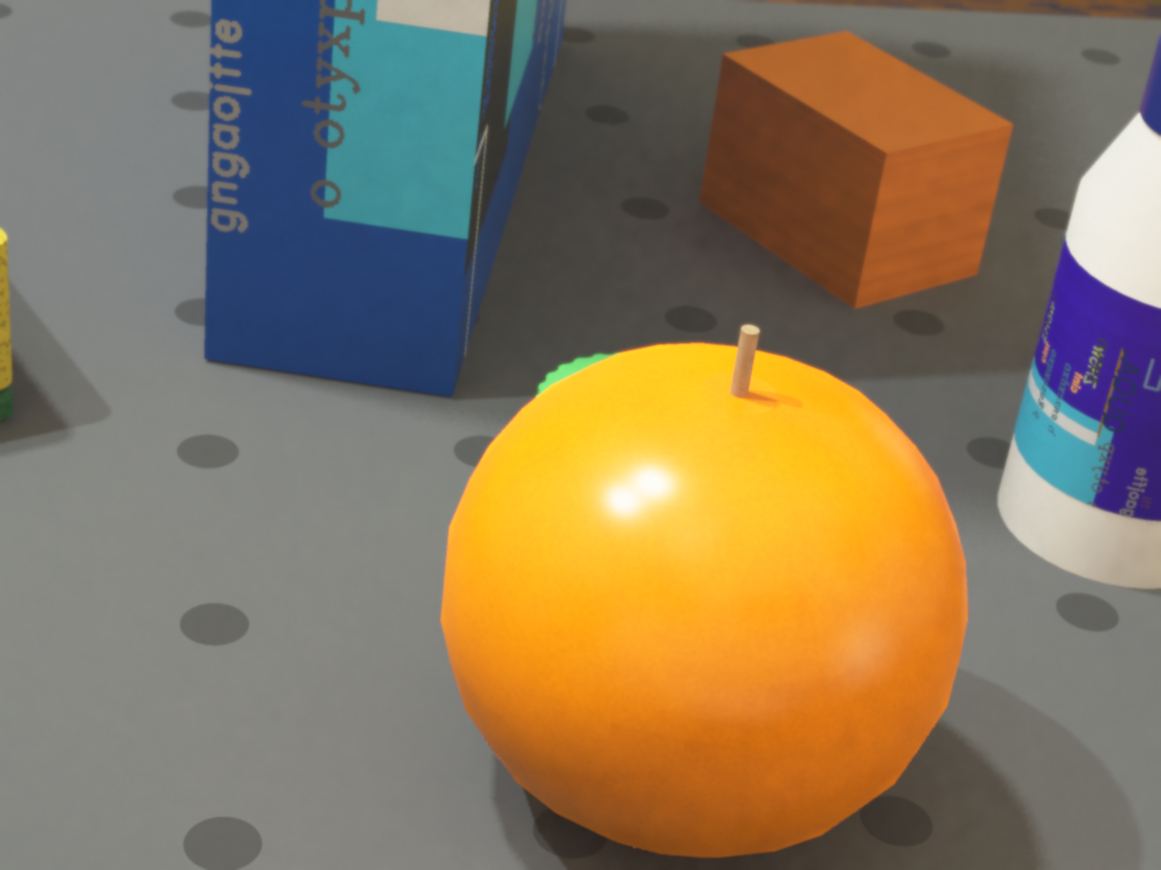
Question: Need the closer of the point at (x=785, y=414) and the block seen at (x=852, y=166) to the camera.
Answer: the point at (x=785, y=414)

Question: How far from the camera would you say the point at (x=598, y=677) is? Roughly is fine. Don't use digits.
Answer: twenty-eight centimetres

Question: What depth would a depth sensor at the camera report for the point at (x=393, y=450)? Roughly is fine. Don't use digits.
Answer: forty centimetres

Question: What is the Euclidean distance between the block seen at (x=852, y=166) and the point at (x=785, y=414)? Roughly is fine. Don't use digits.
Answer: eighteen centimetres

